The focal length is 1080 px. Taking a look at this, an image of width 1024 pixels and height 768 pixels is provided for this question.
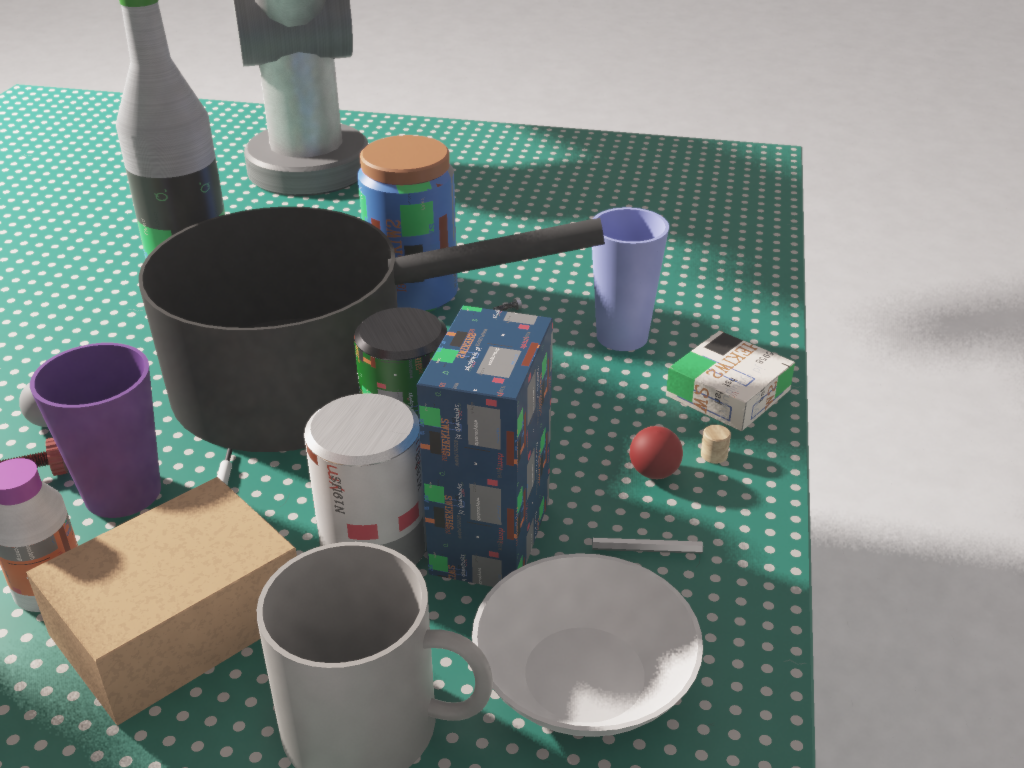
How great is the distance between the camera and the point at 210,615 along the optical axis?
652 millimetres

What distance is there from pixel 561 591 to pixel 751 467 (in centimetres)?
21.3

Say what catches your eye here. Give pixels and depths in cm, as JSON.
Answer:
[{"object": "cylinder", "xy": [715, 444], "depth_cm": 82.4}, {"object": "jar", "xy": [412, 207], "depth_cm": 94.6}]

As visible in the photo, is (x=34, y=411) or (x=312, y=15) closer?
(x=34, y=411)

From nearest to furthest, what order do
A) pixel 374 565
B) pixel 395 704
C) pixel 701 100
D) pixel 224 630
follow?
pixel 395 704
pixel 374 565
pixel 224 630
pixel 701 100

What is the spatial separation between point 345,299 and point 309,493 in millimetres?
232

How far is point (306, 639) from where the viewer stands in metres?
0.644

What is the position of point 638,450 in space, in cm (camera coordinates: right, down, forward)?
(9.4, 4.9, 80.2)

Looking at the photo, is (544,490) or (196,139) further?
(196,139)

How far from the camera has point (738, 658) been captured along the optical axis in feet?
2.230

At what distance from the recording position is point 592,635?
2.263 feet

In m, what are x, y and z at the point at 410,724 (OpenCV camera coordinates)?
(-0.056, 0.188, 0.598)

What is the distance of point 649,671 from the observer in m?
0.663

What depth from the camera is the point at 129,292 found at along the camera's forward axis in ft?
3.438

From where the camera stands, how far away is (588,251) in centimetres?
111.4

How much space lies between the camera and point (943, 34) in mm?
4214

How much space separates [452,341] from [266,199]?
0.608m

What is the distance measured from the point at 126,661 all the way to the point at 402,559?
0.171m
